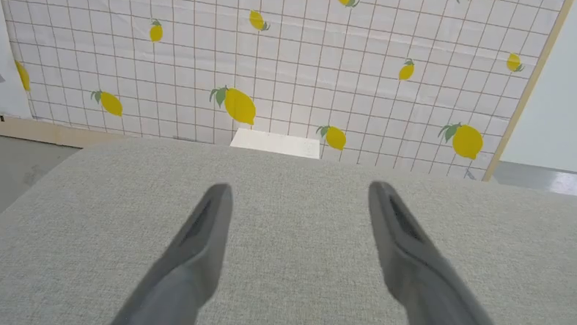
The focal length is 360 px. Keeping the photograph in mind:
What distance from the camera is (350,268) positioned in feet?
0.879

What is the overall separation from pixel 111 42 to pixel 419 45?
724 millimetres

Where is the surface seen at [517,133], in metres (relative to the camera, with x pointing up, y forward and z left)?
(0.090, 1.081, -0.697)

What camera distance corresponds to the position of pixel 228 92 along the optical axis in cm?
90.2

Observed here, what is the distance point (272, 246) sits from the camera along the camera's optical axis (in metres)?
0.280

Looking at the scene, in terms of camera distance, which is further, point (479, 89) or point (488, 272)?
point (479, 89)

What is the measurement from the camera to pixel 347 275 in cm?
26.3

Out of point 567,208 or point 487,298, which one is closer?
point 487,298

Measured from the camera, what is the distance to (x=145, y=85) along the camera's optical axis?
2.975ft

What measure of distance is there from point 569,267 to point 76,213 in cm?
42.5

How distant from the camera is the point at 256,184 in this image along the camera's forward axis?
358 mm

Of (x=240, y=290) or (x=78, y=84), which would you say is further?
(x=78, y=84)

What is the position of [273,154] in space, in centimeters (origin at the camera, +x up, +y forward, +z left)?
(1.0, 42.3, 1.8)

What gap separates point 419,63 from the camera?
0.835 meters

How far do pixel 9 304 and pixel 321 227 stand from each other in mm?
227

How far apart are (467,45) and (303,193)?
669mm

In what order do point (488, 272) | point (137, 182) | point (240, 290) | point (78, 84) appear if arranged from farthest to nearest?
1. point (78, 84)
2. point (137, 182)
3. point (488, 272)
4. point (240, 290)

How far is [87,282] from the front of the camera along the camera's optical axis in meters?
0.237

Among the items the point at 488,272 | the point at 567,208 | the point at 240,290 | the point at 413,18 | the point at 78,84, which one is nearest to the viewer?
the point at 240,290

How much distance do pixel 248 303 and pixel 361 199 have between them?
0.166 meters

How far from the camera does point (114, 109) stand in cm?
94.8

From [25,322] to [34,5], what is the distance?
0.881m

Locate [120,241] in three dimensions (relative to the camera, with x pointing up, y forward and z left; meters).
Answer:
(-0.061, 0.273, 0.130)
